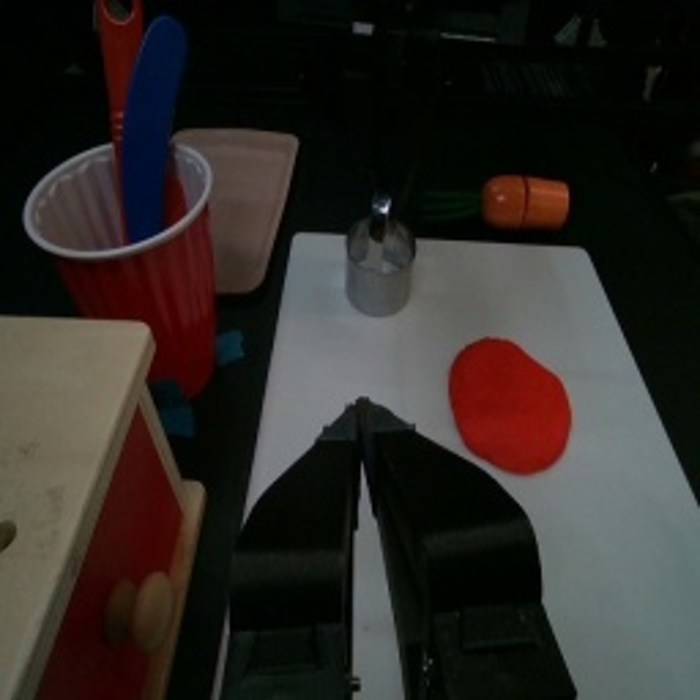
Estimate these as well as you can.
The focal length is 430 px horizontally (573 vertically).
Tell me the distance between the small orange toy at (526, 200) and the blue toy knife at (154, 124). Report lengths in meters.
0.304
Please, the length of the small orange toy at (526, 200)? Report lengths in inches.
3.0
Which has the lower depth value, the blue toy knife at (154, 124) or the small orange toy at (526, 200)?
blue toy knife
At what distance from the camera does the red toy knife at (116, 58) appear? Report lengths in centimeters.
24.7
